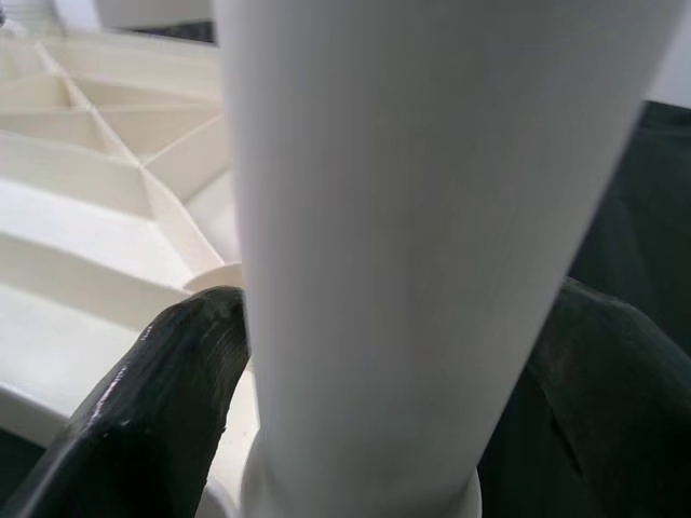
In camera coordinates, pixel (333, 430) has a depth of 6.2 cm.
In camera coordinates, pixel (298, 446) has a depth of 6.7 cm.
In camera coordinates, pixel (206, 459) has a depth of 6.5 cm.
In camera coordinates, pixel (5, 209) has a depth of 22.3 cm.
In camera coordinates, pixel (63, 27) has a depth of 44.5 cm.
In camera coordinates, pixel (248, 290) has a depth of 6.2 cm.
